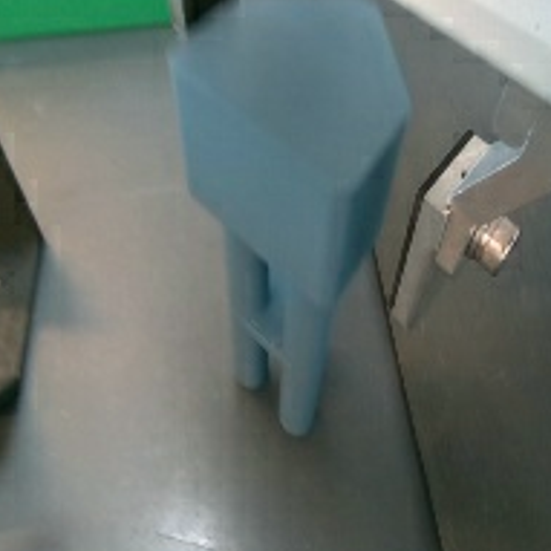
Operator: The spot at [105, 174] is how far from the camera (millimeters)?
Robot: 313 millimeters
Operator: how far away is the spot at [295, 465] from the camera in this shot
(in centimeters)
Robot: 22.9 centimeters
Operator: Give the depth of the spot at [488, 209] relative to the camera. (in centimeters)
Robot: 9.8 centimeters
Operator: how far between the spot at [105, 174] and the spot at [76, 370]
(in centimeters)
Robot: 11.3 centimeters
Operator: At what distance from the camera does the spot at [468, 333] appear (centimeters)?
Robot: 22.0 centimeters
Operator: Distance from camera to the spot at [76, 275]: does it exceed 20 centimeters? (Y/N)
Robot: Y
